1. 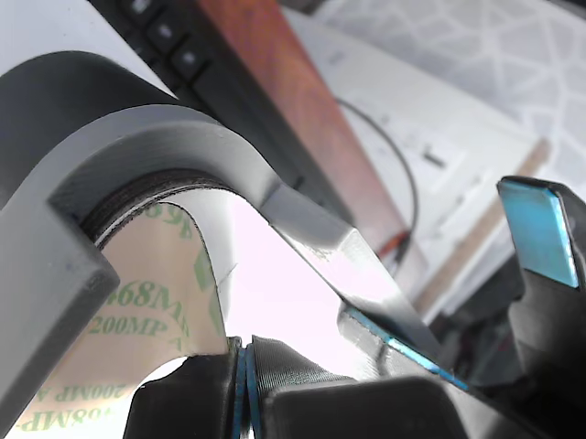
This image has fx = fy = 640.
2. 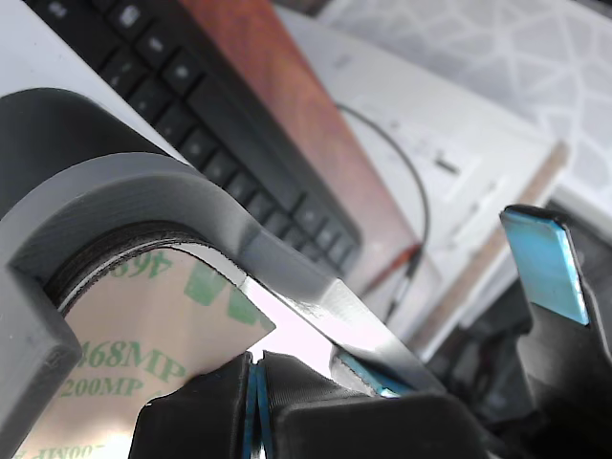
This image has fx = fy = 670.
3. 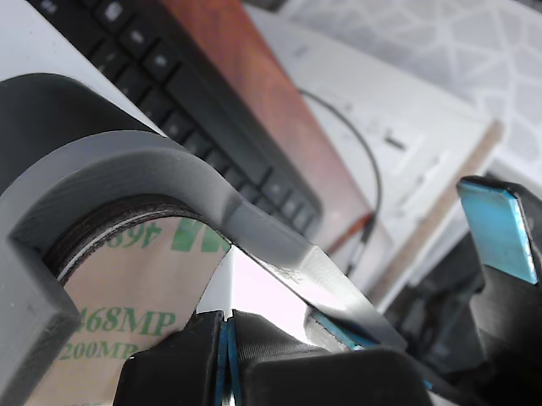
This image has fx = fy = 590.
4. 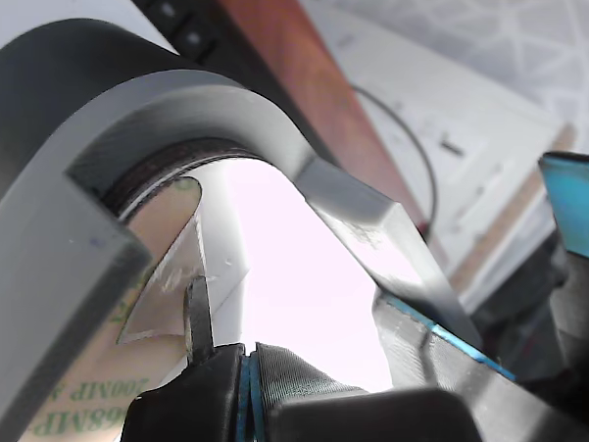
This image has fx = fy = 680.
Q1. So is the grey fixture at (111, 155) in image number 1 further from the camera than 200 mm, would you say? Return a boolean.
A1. False

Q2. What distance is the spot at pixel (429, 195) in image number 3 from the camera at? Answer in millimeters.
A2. Around 1660 mm

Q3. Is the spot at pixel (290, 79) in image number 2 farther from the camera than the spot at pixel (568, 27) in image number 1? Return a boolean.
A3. False

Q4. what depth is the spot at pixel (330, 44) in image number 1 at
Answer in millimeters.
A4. Around 1985 mm

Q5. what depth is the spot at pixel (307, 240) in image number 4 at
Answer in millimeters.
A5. Around 135 mm

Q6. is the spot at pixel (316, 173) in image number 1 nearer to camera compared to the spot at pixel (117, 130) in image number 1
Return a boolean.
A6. False

